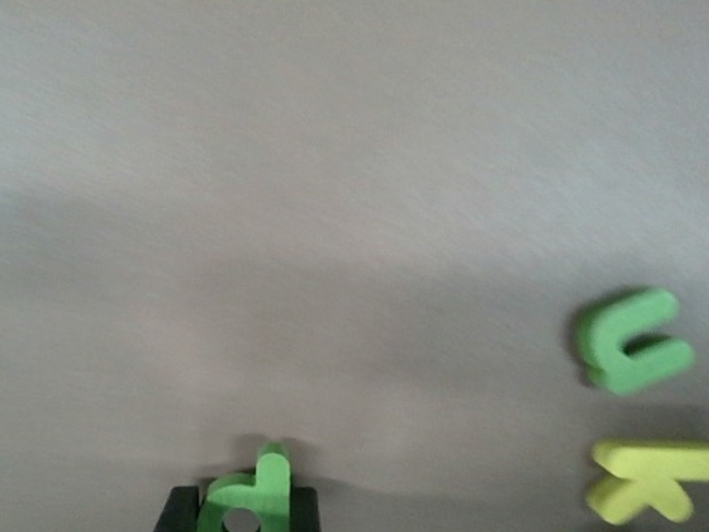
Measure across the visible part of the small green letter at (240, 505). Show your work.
True size: about 2.3 cm
Opposite edges: (202, 505), (290, 507)
Apparent size = sqrt((290 - 202)^2 + (507 - 505)^2) = 88 px
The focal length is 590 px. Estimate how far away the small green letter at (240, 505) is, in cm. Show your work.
Depth = focal length * true size / apparent size = 590 * 2.3 / 88 = 15.4 cm
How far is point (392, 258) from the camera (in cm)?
15.5
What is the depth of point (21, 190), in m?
0.15
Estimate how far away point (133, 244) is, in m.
0.15
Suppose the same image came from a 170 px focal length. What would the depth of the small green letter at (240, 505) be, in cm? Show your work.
Depth = focal length * true size / apparent size = 170 * 2.3 / 88 = 4.4 cm
